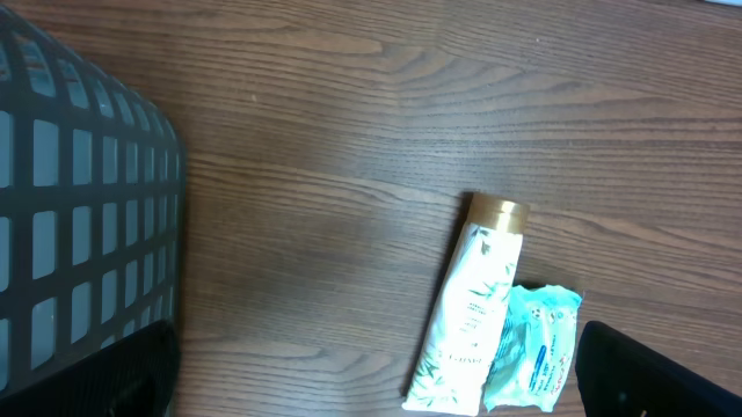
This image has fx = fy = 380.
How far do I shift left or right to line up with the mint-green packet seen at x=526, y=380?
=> It's 137 millimetres right.
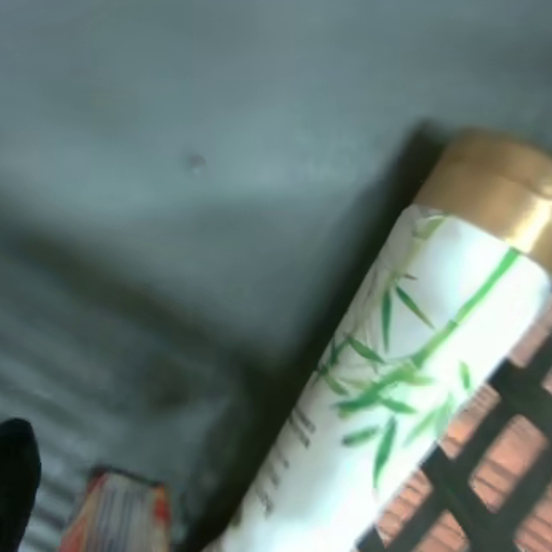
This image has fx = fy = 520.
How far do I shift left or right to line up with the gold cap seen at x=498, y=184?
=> It's 54 millimetres right.
